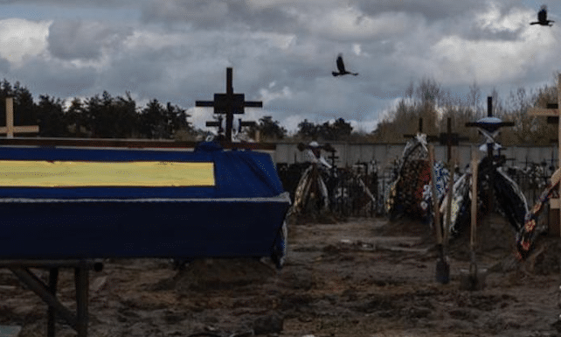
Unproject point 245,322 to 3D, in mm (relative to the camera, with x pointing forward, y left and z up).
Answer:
(12399, 341, -1478)

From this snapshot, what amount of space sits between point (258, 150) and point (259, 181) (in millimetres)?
248

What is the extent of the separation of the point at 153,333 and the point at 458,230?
1089 cm

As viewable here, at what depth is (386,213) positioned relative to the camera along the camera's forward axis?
116 feet

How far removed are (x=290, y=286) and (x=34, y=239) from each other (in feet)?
27.8

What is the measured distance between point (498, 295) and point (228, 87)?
5.34 meters

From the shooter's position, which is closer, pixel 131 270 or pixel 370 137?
pixel 131 270

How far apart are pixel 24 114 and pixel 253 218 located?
1985 inches

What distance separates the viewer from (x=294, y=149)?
55456 mm

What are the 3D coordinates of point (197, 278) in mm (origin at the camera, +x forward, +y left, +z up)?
(15156, 983, -1295)

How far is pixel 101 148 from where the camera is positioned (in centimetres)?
760

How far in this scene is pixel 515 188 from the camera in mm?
21934

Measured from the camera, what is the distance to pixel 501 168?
72.5 feet

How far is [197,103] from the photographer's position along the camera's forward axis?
1872cm

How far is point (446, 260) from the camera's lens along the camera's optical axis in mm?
15965

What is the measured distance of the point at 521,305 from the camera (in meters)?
13.0

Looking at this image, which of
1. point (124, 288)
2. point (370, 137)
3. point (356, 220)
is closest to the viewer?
point (124, 288)

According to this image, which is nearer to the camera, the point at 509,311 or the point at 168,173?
the point at 168,173

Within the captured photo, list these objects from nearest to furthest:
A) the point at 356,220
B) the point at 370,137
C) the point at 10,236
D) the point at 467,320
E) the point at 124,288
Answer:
the point at 10,236, the point at 467,320, the point at 124,288, the point at 356,220, the point at 370,137

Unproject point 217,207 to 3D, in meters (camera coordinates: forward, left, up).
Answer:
(7.47, 0.37, -0.22)

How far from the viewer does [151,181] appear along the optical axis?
24.4 feet

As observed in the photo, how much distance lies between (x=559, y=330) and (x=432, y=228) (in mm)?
12635

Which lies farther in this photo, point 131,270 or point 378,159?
point 378,159
